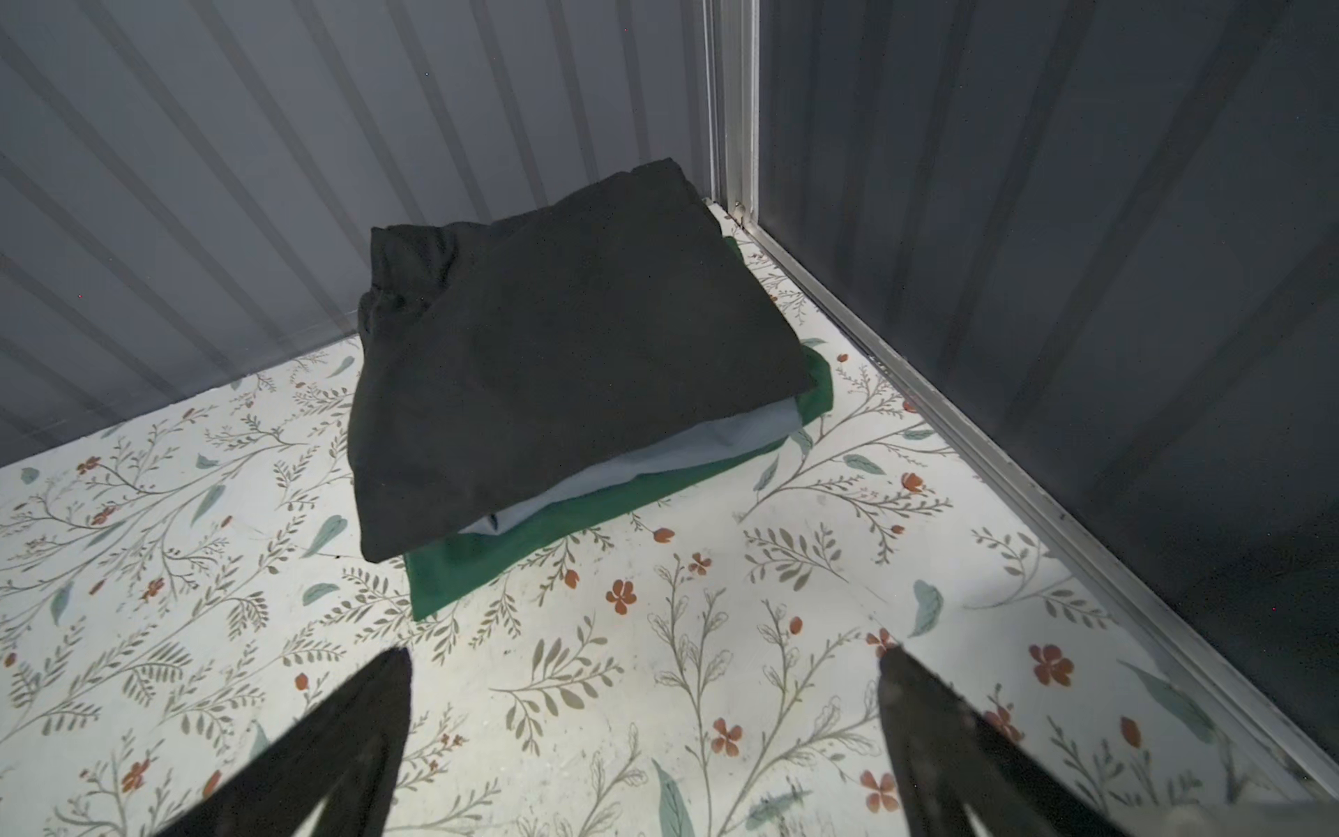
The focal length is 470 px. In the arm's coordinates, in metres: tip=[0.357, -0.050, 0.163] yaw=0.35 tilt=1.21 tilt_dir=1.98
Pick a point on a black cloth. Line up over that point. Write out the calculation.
Black cloth: pixel (569, 329)
Spot straight below the gripper: (698, 774)
Gap right in the picture: about -0.050 m
Gap up in the picture: about 0.179 m
Picture right, in the arm's axes = (cos(yaw), sin(yaw)) = (cos(0.35), sin(0.35)) = (0.939, 0.343)
Picture up, in the arm's axes = (-sin(yaw), cos(yaw)) = (-0.343, 0.939)
Move = gap right * picture right + gap up * picture up = -0.050 * (0.939, 0.343) + 0.179 * (-0.343, 0.939) = (-0.108, 0.151) m
Target = tip + move = (0.357, -0.050) + (-0.108, 0.151) = (0.249, 0.101) m
Length of the move = sqrt((-0.108)^2 + 0.151^2) = 0.186 m
Lined up already (within 0.02 m)? 0.186 >= 0.02, so no
